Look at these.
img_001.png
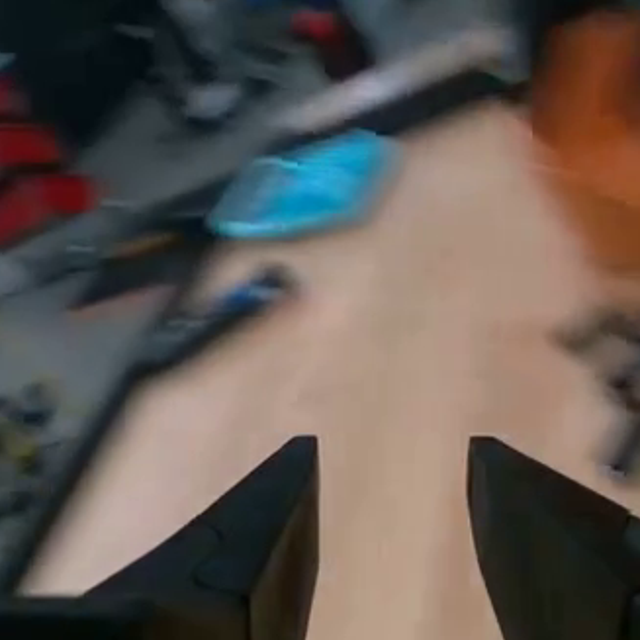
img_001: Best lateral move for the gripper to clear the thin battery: right.
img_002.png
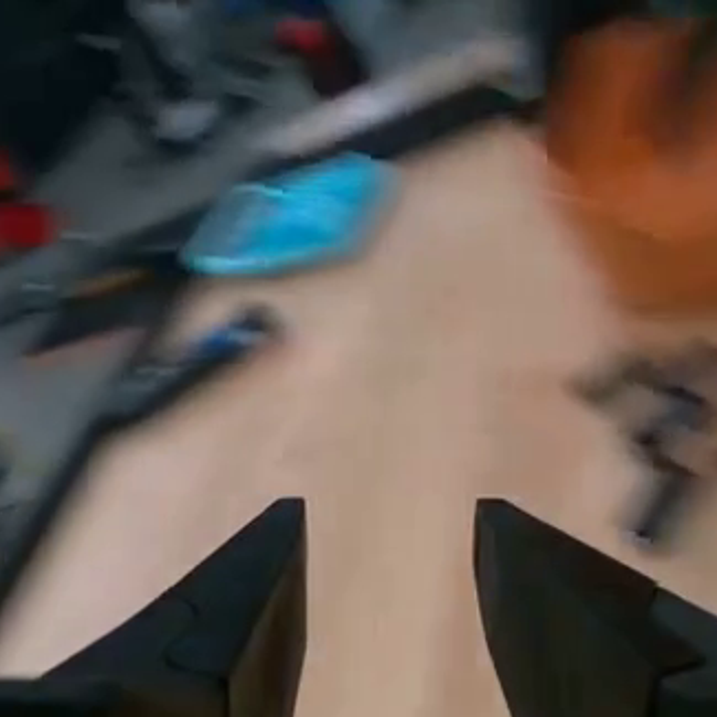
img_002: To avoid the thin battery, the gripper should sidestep right.
